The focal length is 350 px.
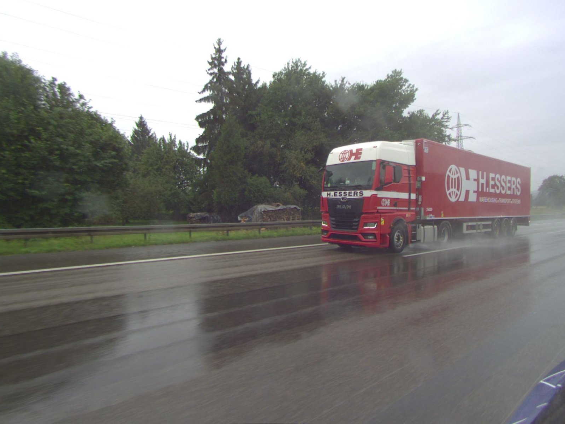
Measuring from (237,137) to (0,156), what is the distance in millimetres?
24389

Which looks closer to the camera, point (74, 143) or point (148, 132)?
point (74, 143)

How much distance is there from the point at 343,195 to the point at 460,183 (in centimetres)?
595

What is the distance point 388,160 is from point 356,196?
1544 millimetres

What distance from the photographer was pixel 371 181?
1172cm

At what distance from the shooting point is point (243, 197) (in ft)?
104

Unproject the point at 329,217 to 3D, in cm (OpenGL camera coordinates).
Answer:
(175, -18, -1308)

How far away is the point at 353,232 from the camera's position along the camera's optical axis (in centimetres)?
1217

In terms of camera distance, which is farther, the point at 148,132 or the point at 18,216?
the point at 148,132

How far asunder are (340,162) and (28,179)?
43.6ft

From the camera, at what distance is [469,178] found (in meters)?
15.7

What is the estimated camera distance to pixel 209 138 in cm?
3678

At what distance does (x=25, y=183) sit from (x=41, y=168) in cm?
163

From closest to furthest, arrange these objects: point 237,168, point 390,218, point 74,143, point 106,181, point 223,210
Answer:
point 390,218, point 74,143, point 106,181, point 237,168, point 223,210

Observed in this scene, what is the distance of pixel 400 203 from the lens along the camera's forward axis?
38.6ft

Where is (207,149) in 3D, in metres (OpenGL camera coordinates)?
(-8.31, 6.59, -38.23)

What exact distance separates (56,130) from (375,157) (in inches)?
578

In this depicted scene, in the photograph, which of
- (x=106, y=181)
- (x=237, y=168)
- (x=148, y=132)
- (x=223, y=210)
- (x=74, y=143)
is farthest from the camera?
(x=148, y=132)

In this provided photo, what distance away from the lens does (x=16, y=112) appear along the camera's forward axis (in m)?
15.4

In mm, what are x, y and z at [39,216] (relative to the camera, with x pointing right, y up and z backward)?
(-10948, -176, -15423)

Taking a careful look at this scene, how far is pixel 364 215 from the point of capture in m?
12.1

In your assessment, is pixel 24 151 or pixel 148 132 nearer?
pixel 24 151

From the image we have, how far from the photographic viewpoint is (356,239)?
12072mm
